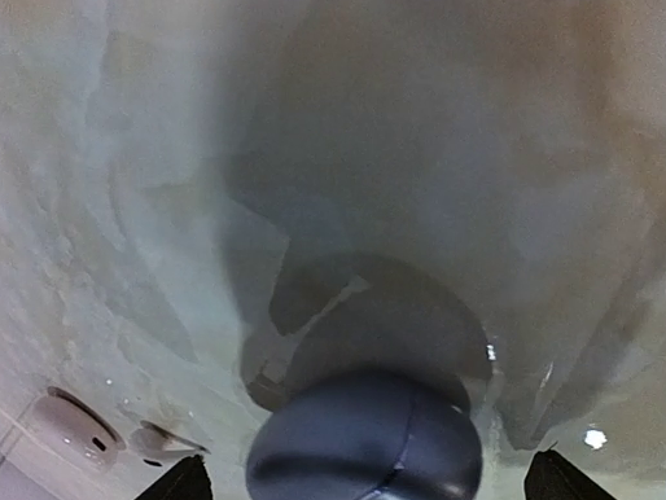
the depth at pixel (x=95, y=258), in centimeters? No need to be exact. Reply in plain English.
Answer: The range from the camera to pixel (x=95, y=258) is 10 centimeters.
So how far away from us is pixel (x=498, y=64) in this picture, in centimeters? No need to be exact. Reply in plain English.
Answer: The distance between the lens and pixel (x=498, y=64) is 5 centimeters.
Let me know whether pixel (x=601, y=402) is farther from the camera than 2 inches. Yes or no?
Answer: yes
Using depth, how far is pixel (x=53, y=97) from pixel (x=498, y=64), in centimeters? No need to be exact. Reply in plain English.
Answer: The direct distance between pixel (x=53, y=97) and pixel (x=498, y=64) works out to 8 centimeters.
